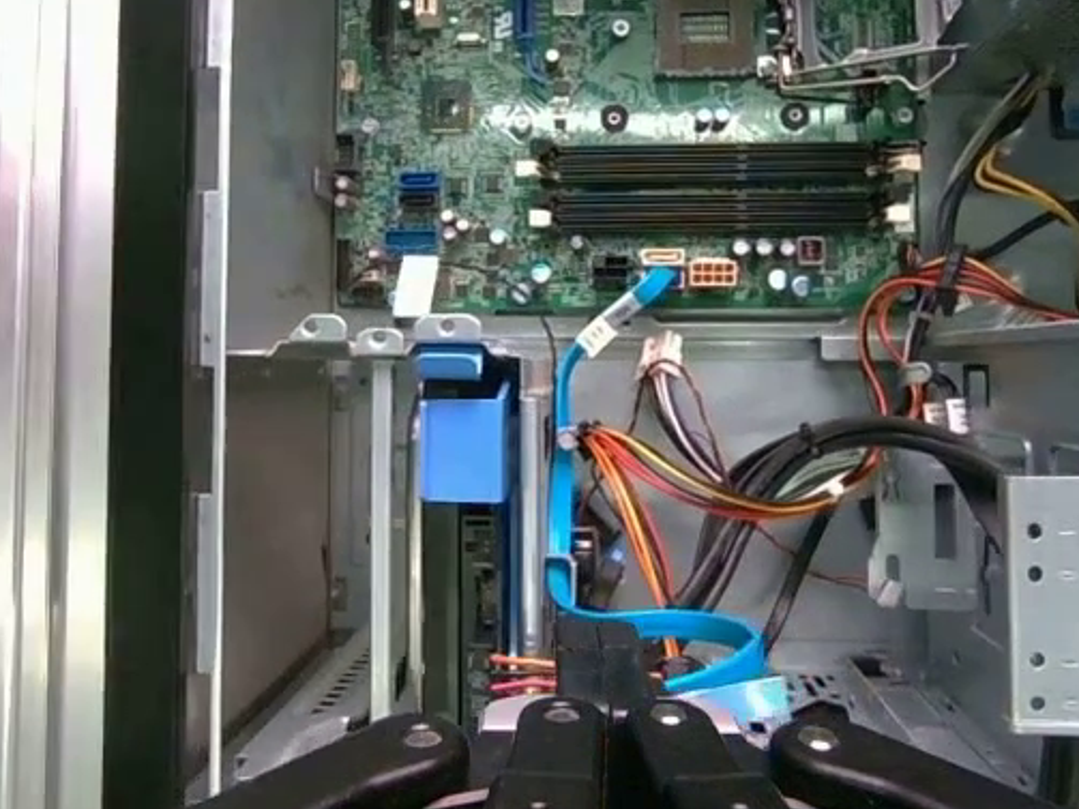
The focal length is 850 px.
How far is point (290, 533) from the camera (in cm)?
31.8
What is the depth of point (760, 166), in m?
0.34
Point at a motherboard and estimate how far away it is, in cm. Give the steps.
Location: (642, 24)
Edges: (342, 56), (944, 56)
Apparent size = 944 − 342 = 602 px
True size ≈ 24.6 cm
Distance = focal length × true size ÷ apparent size = 850 × 24.6 ÷ 602 = 34.7 cm
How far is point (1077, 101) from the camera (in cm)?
35.0
